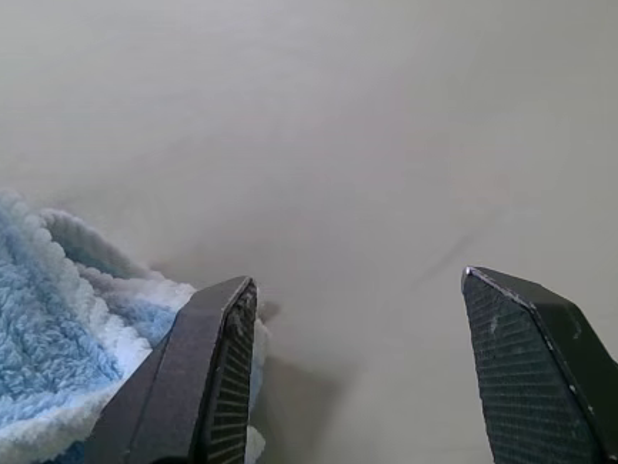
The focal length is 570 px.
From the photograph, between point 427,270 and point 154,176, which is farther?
point 154,176

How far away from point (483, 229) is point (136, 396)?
0.449 feet

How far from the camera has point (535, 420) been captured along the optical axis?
0.072 m

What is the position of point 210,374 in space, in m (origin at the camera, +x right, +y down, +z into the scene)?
(-0.012, 0.018, 0.069)

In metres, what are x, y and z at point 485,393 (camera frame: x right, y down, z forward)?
(0.030, 0.027, 0.093)

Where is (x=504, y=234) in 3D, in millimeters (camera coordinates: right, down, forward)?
(61, 1, 176)

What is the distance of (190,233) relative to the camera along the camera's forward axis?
20.5 centimetres

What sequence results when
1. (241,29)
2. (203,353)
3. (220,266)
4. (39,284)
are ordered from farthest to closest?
1. (241,29)
2. (220,266)
3. (39,284)
4. (203,353)

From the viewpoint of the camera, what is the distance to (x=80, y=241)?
6.07 inches

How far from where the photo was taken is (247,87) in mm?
273

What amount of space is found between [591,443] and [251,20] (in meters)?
0.302

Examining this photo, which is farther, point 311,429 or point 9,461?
point 311,429

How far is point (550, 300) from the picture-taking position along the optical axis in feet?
0.257

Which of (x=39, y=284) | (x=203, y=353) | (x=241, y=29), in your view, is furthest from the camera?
(x=241, y=29)

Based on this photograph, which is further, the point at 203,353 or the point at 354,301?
the point at 354,301

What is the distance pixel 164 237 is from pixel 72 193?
2.35 inches

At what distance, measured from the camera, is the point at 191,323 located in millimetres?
77

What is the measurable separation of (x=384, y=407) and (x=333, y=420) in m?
0.013

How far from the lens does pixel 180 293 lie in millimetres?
149

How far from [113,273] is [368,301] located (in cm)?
7.3

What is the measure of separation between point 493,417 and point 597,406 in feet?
0.094

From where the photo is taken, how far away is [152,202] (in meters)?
0.224

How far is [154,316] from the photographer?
137mm
